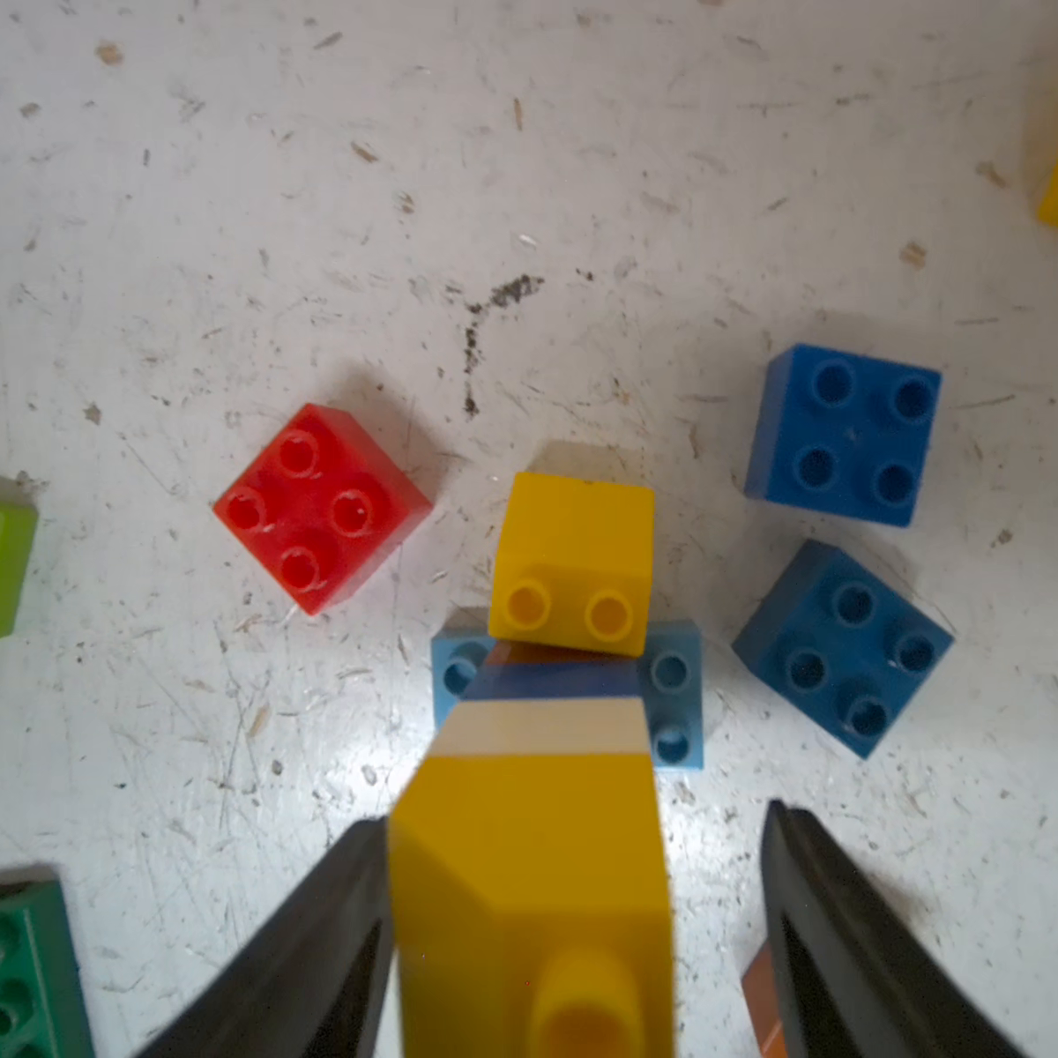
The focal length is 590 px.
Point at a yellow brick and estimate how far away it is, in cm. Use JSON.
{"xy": [573, 560], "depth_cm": 12.3}
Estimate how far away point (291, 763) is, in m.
0.153
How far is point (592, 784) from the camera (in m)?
0.078
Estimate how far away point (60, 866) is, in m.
0.154
